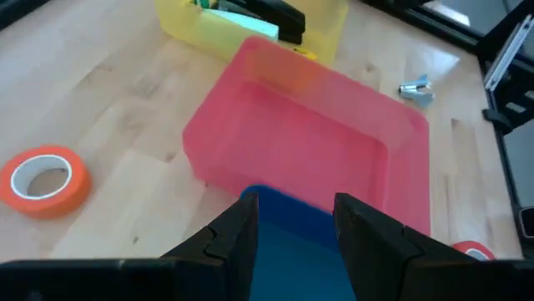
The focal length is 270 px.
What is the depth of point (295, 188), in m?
0.317
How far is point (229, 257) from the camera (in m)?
0.061
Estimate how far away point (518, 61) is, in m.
0.608
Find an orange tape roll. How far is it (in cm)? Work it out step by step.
Pixel: (42, 159)
Opposite edges: (45, 145), (45, 217)
Apparent size = 217 - 145 = 72 px
Actual size: about 6.5 cm
Depth = focal length * actual size / apparent size = 270 * 6.5 / 72 = 24.4 cm
